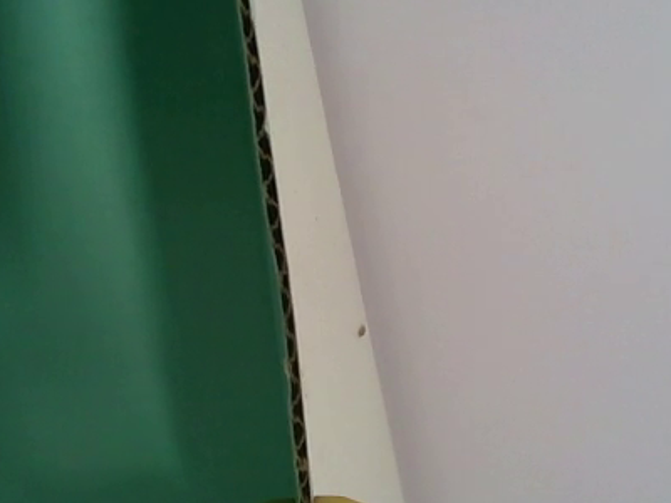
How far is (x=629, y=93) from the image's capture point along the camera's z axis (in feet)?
1.286

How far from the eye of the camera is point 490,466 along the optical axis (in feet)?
1.599

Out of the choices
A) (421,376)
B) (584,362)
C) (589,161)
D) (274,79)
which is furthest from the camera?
(421,376)

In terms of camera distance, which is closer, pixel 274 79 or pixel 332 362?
pixel 274 79

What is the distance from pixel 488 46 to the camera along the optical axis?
408mm

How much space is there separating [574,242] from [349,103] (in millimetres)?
171

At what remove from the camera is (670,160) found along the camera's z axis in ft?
1.297

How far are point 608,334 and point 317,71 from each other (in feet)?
0.846

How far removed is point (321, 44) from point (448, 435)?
0.967 feet

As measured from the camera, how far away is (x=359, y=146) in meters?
0.451

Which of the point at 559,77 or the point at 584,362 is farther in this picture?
the point at 584,362

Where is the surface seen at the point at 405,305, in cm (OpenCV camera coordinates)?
(4.9, 3.9, 47.3)

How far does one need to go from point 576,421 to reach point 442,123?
8.82 inches

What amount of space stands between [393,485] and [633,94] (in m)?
0.320

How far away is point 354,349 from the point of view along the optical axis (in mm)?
461

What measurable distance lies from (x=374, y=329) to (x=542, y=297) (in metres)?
0.120

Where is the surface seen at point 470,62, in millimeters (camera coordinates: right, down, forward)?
(82, -116, 414)

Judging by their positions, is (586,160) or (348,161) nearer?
(586,160)

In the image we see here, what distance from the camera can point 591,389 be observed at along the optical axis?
448 mm

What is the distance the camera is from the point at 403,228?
45.7 cm

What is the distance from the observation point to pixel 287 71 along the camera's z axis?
399 millimetres

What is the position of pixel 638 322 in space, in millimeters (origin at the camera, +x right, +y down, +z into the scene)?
(192, 46, 427)

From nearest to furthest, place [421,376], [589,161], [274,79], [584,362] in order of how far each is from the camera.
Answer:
[274,79] → [589,161] → [584,362] → [421,376]
